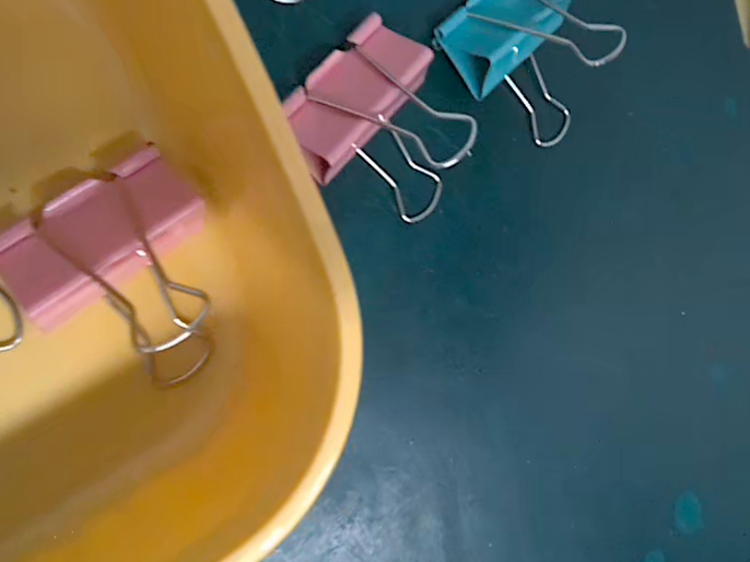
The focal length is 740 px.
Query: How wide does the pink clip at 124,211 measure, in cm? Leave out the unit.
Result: 2.7
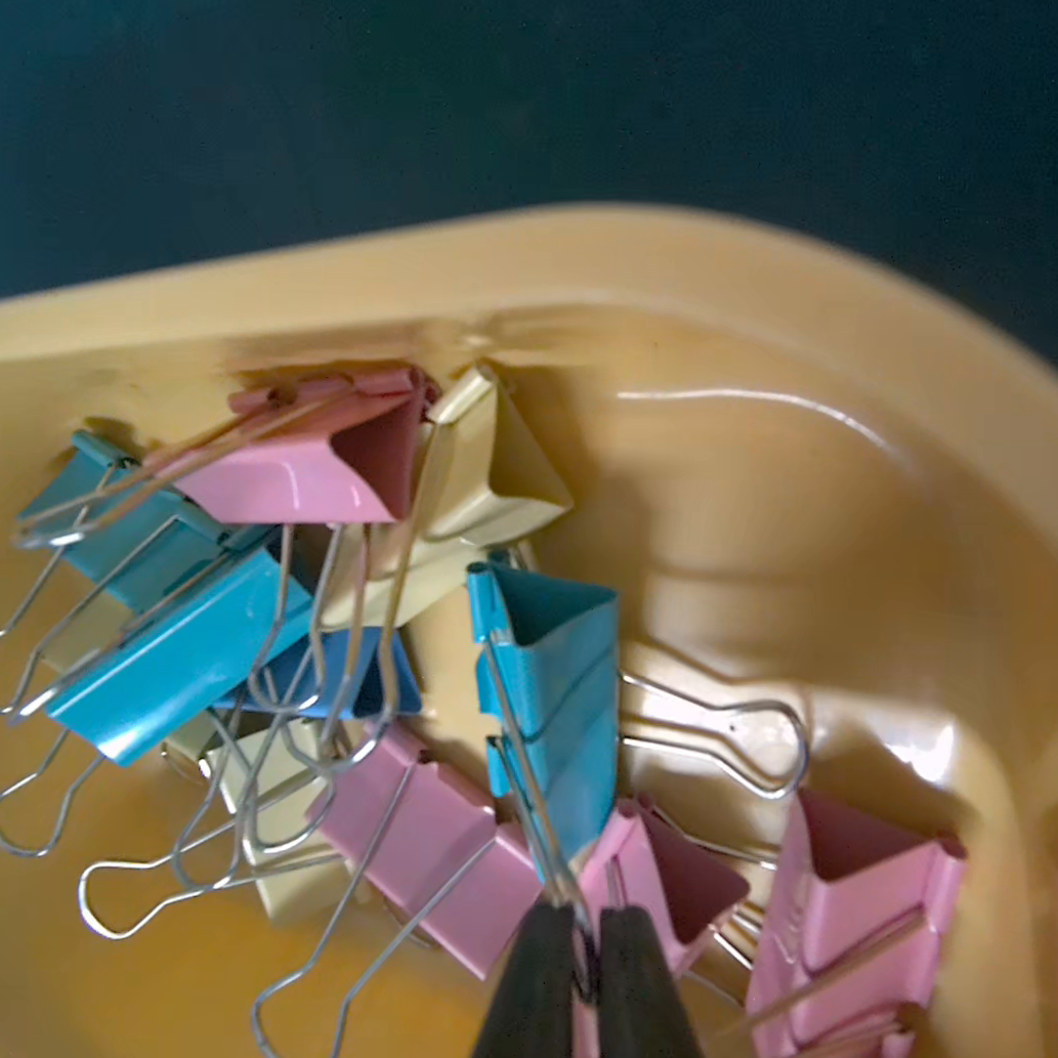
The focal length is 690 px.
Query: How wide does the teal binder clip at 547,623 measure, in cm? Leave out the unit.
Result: 2.4
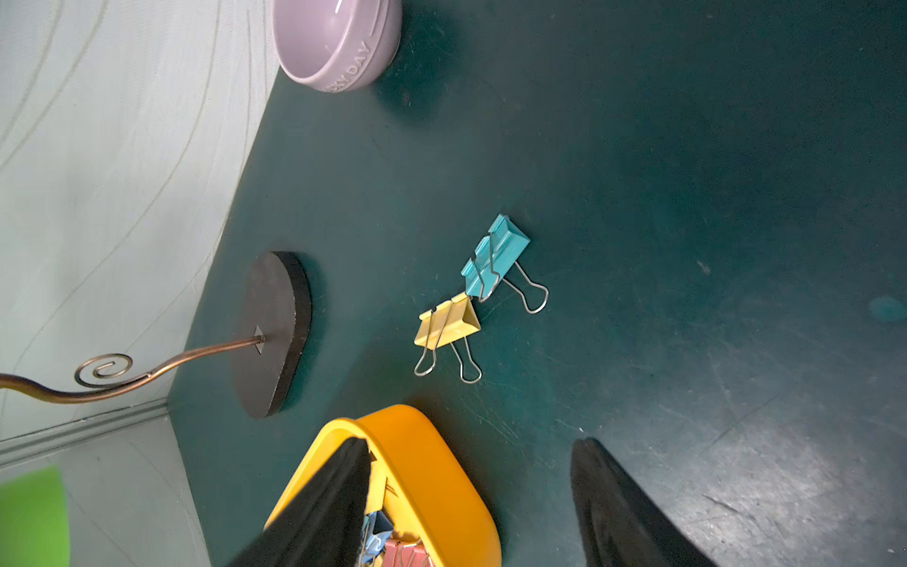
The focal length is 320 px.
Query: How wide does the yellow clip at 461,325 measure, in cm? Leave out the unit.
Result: 2.7
